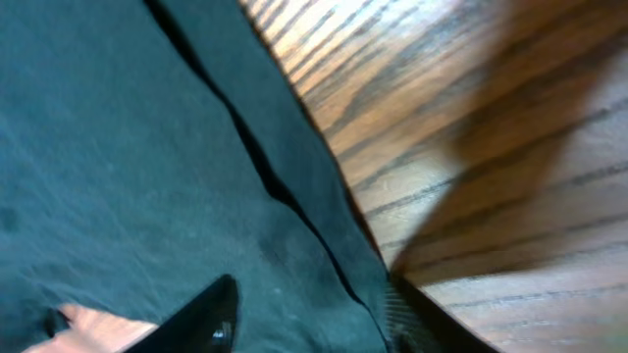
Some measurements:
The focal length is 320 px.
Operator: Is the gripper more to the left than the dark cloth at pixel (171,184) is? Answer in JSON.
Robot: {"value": false}
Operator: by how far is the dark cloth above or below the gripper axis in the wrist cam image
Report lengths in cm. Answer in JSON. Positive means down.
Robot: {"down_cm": -2.2}
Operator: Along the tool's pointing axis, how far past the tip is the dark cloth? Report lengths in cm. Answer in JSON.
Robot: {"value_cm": 2.7}
